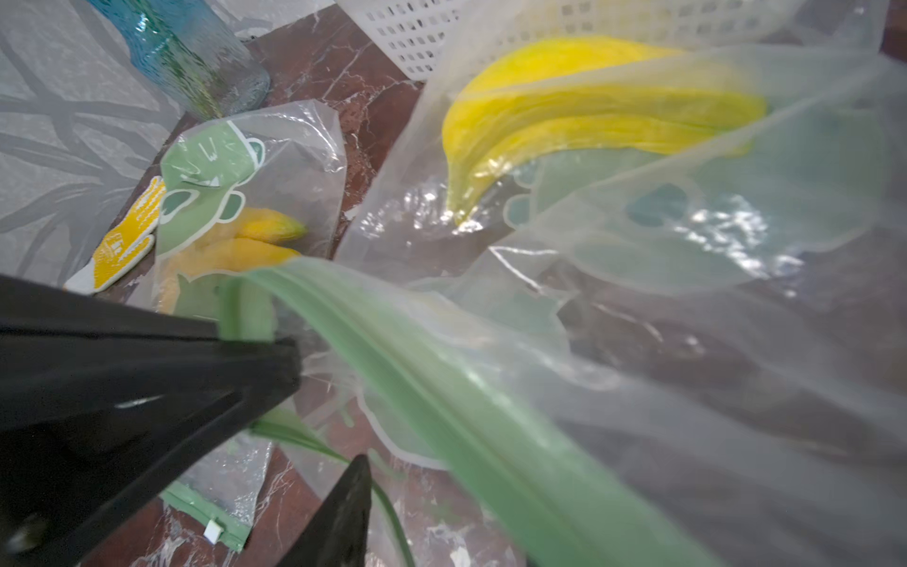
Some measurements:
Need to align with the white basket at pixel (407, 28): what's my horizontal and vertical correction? Left 3.0 cm, up 14.5 cm
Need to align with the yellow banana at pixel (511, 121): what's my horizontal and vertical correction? Right 3.7 cm, up 8.5 cm
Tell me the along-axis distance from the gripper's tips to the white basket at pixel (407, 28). 24.7 cm
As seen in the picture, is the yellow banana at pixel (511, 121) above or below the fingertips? Above
